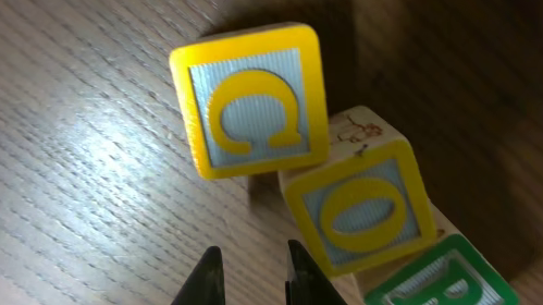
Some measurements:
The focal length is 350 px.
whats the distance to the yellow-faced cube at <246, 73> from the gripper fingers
5.4 centimeters.
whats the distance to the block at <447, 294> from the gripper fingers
5.2 centimeters.
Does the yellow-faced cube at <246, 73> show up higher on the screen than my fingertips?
Yes.
